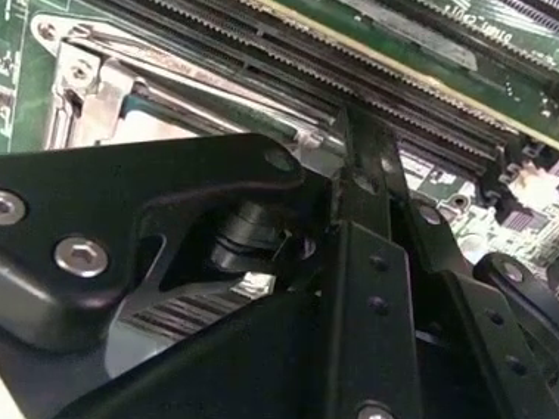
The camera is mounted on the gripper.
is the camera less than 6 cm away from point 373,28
No
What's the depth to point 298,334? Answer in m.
It's 0.083 m away.
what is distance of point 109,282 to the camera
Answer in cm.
Close to 7.3 cm.
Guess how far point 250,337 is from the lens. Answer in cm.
I'd say 7.9 cm.
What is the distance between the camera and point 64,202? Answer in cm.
Its depth is about 8.0 cm.
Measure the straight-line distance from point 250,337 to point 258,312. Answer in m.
Best guess: 0.006 m.
